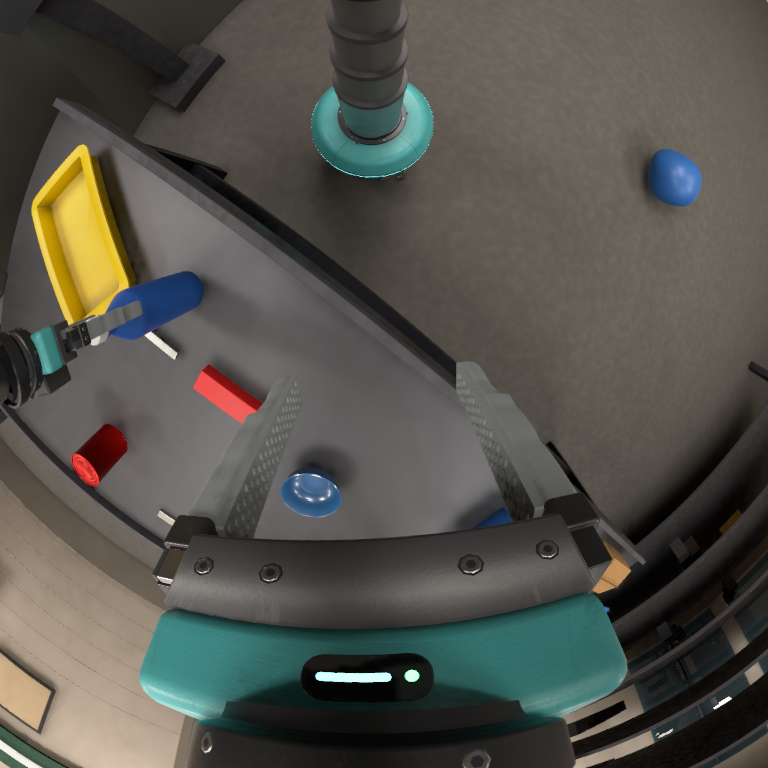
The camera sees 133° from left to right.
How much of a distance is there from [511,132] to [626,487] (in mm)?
2397

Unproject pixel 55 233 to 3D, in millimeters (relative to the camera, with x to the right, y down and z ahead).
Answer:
(-686, -314, 390)

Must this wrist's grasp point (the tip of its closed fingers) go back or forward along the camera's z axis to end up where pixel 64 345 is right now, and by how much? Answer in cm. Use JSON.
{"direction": "forward", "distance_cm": 3.6}

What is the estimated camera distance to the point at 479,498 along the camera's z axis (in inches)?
27.52

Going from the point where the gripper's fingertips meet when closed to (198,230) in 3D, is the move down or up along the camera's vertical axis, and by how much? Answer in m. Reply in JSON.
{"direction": "up", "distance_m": 0.252}

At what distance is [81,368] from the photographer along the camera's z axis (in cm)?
53.9

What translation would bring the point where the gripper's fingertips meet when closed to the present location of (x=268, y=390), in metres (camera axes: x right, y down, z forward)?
(-0.205, 0.012, 0.403)

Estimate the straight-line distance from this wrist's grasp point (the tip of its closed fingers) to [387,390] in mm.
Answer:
408

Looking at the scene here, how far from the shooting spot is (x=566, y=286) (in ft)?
4.316

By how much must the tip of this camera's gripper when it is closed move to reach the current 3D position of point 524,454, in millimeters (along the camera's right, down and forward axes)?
(46, 22, -76)

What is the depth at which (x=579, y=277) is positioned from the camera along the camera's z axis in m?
1.295

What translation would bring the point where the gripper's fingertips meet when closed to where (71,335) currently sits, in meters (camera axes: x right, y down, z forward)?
(-0.278, -0.043, 0.032)

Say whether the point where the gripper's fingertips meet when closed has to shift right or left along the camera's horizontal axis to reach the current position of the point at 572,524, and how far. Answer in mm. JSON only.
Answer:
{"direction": "right", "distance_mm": 48}

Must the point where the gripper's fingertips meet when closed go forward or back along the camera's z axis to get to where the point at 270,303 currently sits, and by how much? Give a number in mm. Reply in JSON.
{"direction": "forward", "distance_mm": 336}

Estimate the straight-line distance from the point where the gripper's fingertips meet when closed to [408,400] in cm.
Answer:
42.1

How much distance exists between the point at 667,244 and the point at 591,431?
45.98 inches

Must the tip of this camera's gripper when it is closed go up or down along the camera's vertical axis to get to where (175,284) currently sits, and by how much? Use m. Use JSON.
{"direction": "up", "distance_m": 0.147}

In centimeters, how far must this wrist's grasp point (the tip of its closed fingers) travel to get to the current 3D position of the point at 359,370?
39.3

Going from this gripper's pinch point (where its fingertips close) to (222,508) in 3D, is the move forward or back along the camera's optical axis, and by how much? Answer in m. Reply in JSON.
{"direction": "back", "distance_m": 0.086}

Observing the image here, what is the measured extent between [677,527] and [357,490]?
2.691 metres
